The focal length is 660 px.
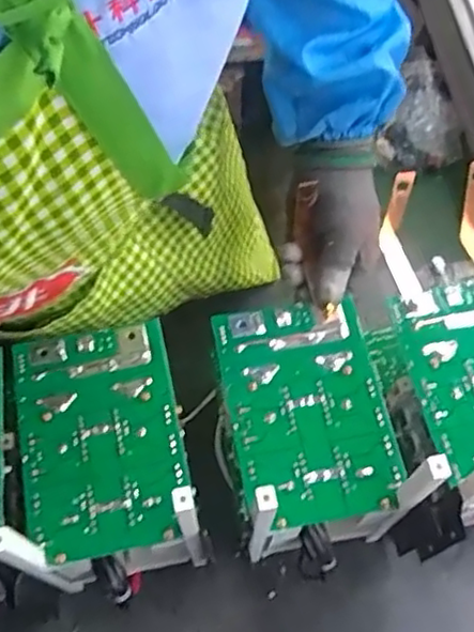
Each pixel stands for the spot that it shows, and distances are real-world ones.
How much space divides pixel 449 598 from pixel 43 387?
369mm

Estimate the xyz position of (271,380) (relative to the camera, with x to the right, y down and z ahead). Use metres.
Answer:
(0.025, 0.047, 0.488)

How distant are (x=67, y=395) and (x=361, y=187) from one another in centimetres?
26.7

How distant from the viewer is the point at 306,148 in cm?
50.9

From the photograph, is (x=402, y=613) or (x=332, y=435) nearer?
(x=332, y=435)

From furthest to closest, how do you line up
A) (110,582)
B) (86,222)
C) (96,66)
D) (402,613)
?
(402,613) → (110,582) → (86,222) → (96,66)

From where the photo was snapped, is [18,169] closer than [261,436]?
Yes

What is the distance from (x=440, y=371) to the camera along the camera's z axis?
1.631 feet

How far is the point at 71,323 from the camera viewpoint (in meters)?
0.51

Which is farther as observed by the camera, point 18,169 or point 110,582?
point 110,582

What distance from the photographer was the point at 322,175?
1.617ft

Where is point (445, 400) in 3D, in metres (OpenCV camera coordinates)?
(0.152, 0.062, 0.484)

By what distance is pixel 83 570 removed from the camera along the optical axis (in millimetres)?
470

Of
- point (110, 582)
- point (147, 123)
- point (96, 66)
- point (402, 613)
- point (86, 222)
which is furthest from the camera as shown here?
point (402, 613)

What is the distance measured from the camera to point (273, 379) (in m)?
0.49

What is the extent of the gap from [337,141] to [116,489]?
29.7 cm

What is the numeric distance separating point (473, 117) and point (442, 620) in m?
0.64

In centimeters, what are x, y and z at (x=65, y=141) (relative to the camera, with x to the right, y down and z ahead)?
(-6.7, -6.9, 26.2)

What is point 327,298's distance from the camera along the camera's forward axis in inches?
20.08

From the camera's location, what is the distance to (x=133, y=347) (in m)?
0.50

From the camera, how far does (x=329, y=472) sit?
457 millimetres

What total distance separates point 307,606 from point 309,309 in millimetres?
244

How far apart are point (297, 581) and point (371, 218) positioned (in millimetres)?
301
